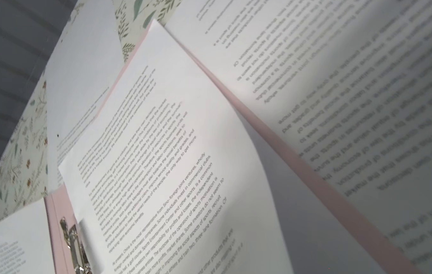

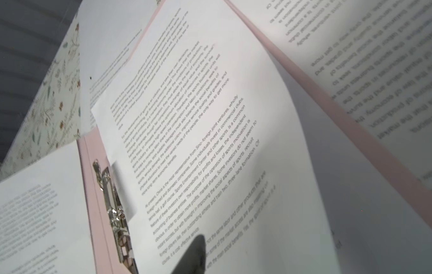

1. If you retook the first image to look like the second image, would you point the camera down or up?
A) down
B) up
A)
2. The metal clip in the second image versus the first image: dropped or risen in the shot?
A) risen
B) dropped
A)
